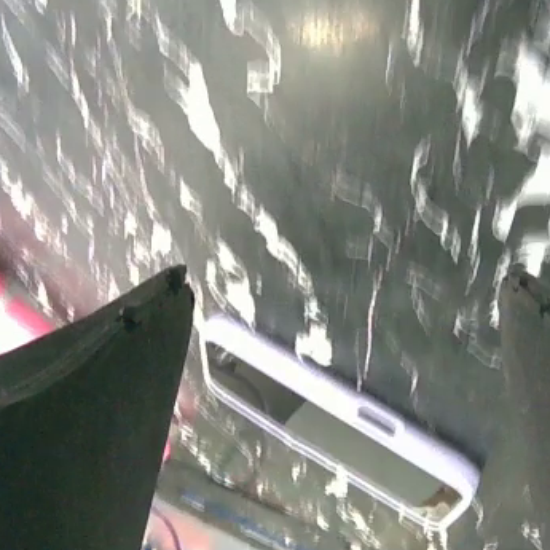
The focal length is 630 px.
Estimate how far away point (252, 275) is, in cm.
27.3
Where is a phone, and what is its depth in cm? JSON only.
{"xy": [326, 421], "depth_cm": 32.4}
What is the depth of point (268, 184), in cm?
22.5
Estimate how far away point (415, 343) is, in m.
0.24
